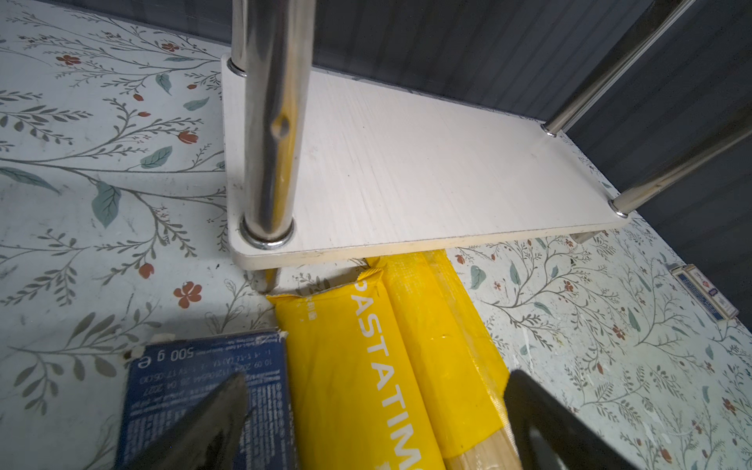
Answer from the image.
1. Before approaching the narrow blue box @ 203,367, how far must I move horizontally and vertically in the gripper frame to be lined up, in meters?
It's 0.087 meters left and 0.028 meters down in the gripper's frame.
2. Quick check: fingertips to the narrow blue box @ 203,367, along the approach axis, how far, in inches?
1.1 inches more.
